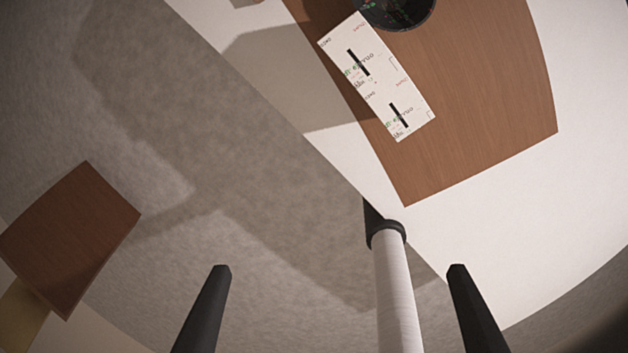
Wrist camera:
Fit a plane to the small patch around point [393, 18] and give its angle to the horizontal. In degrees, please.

52°

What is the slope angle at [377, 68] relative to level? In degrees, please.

0°

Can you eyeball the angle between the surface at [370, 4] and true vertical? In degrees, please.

40°

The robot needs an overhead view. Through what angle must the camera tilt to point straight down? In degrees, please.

30°

